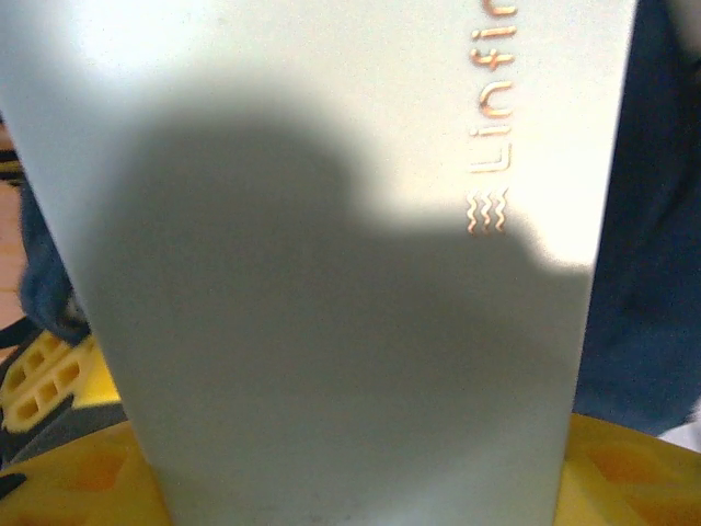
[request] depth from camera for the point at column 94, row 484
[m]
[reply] I'd estimate 0.063 m.
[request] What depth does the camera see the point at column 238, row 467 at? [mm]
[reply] Roughly 68 mm from the viewpoint.
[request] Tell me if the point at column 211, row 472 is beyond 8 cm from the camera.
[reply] No
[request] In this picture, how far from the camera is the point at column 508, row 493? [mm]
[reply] It's 62 mm away.
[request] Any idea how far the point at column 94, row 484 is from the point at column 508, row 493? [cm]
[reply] Best guess: 6.0 cm.
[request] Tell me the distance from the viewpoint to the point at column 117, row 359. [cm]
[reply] It's roughly 6.0 cm from the lens.
